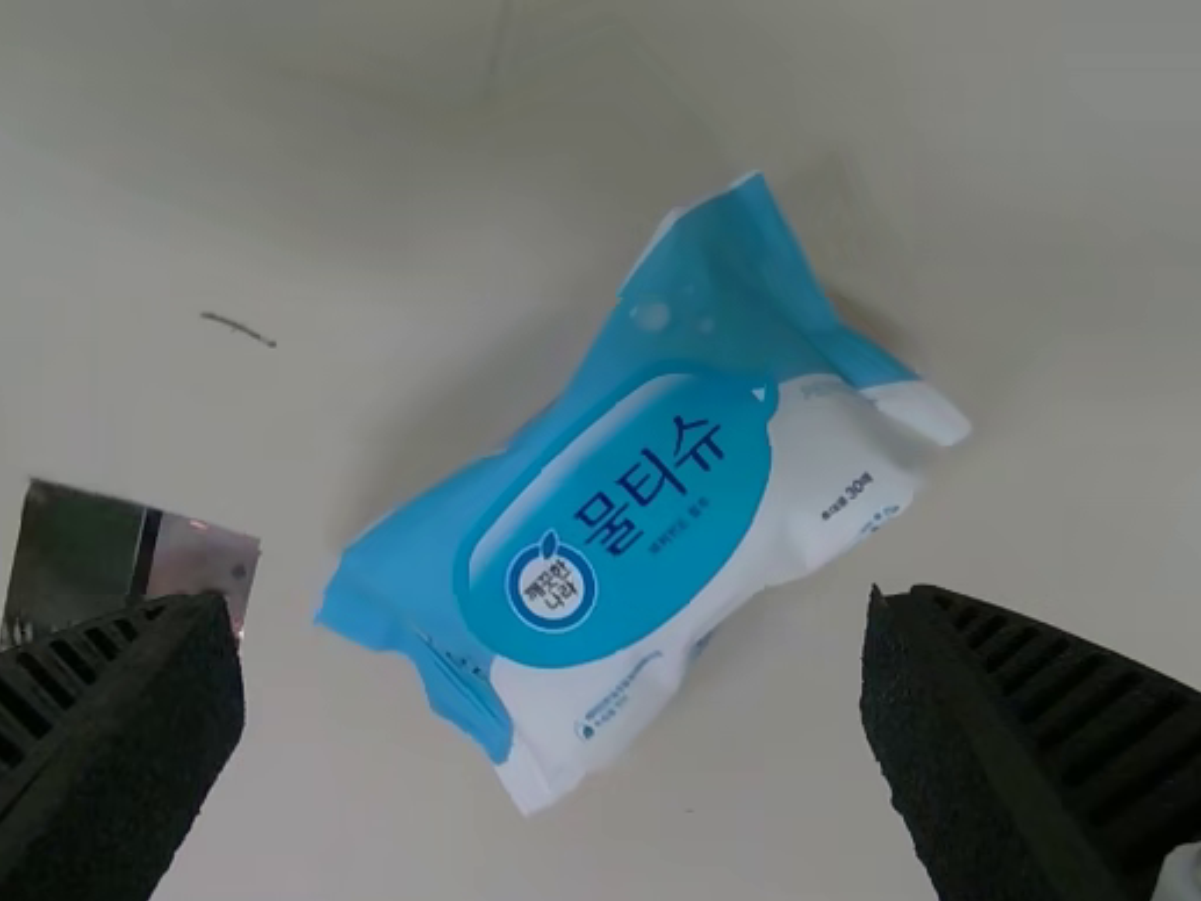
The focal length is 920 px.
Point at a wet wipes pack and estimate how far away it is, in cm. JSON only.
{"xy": [732, 440], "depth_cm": 19.8}
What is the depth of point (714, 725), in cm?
26.0
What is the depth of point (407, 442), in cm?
25.7
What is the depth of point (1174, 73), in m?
0.24
